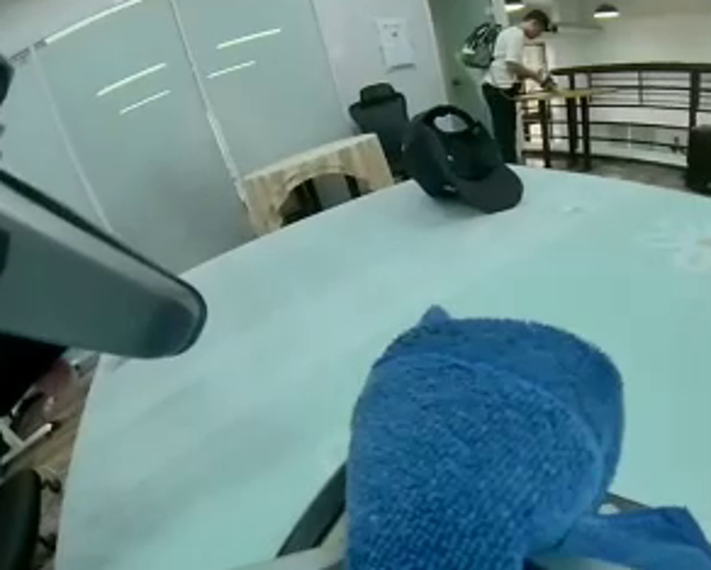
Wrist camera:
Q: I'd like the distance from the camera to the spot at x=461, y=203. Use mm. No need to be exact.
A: Estimated at 538 mm.
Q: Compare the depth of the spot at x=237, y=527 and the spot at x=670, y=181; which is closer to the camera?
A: I'd say the spot at x=237, y=527.
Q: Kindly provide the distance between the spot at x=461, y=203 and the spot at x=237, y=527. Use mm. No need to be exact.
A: Somewhere around 497 mm.
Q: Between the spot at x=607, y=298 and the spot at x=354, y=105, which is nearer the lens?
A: The spot at x=607, y=298 is in front.
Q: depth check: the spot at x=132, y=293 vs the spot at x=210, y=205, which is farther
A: The spot at x=210, y=205.
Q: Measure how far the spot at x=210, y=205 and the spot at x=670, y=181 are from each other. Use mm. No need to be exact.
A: Around 3658 mm, point to point.
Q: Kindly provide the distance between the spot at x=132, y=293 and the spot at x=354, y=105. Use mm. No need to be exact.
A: They're about 3251 mm apart.
